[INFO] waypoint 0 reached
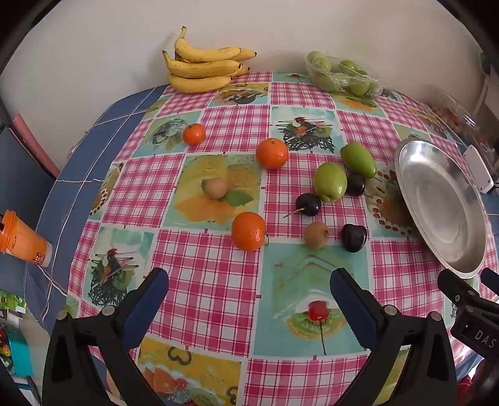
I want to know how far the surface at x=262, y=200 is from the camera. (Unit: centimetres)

around 22.0 centimeters

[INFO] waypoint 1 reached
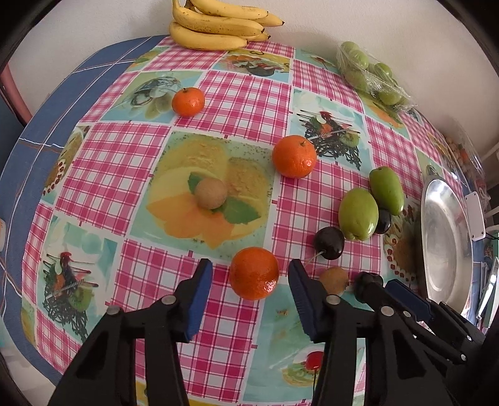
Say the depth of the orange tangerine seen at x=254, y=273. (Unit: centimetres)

around 11.5 centimeters

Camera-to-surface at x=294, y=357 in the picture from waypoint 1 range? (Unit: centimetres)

around 12.5 centimeters

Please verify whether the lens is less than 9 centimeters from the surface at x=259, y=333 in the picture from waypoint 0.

nope

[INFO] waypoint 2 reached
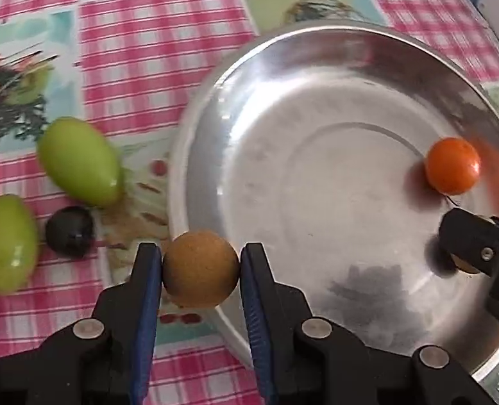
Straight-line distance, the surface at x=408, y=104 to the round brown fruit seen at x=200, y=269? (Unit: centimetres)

around 21.0 centimeters

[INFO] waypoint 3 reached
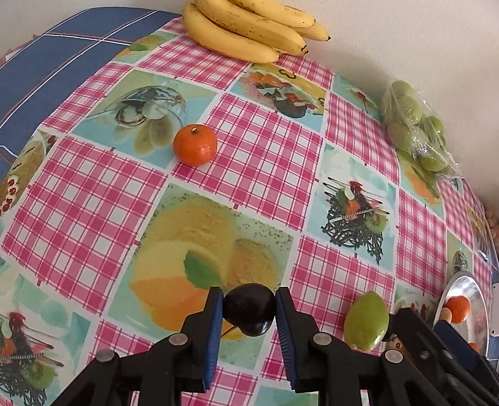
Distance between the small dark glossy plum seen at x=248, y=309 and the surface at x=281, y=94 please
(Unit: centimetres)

around 26.0 centimeters

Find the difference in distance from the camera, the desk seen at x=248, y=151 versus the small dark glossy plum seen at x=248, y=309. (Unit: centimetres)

around 12.0 centimeters

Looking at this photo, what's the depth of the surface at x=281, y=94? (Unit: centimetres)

around 28.1 centimeters

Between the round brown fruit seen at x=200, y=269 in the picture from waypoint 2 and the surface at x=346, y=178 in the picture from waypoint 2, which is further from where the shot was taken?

the surface at x=346, y=178 in the picture from waypoint 2

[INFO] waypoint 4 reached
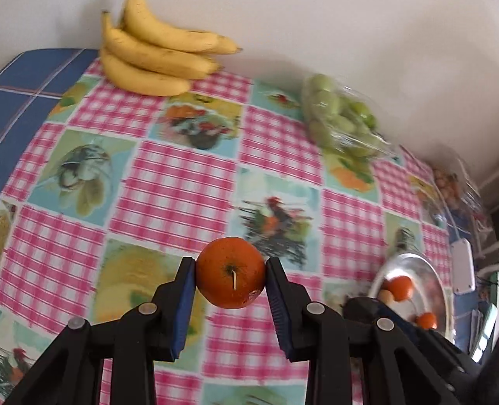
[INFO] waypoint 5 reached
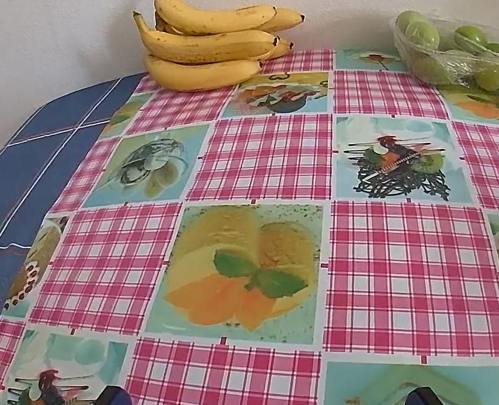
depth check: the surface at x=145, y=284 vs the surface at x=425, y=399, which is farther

the surface at x=145, y=284

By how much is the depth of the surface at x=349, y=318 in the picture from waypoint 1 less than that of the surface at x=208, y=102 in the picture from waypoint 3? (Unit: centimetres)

17.8 centimeters

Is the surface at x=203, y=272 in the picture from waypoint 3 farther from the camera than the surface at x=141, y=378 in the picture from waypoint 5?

nope

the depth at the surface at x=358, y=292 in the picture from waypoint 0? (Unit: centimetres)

around 7.1 centimeters

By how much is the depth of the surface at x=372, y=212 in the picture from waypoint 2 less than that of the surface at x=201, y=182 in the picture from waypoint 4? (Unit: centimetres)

4.4 centimeters

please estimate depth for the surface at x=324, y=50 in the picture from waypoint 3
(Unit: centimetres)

around 34.5 centimeters

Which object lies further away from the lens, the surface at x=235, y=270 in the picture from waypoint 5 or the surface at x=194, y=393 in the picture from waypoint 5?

the surface at x=235, y=270 in the picture from waypoint 5

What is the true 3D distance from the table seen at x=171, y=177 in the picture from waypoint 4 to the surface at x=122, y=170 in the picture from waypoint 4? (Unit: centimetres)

around 6.0 centimeters

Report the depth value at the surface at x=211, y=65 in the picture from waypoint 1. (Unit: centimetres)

around 22.7 centimeters

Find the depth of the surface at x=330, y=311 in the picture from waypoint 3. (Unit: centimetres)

around 18.1 centimeters

